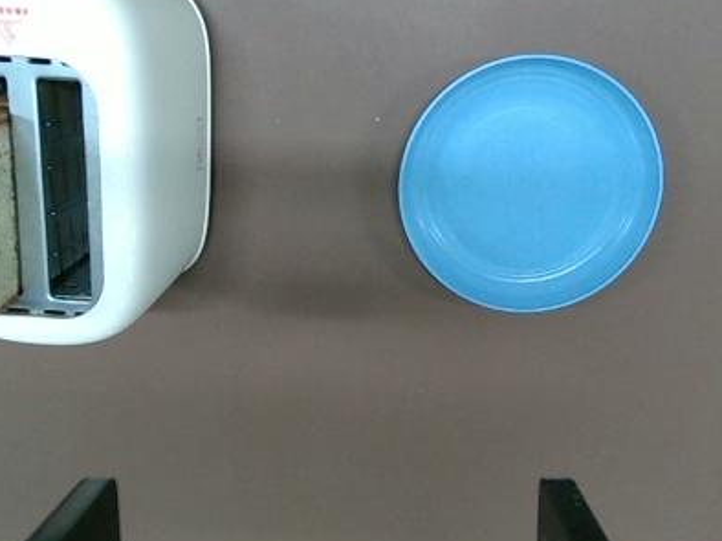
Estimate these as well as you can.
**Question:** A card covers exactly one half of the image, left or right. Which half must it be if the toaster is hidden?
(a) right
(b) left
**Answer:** b

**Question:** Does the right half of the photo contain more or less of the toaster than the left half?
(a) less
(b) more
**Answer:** a

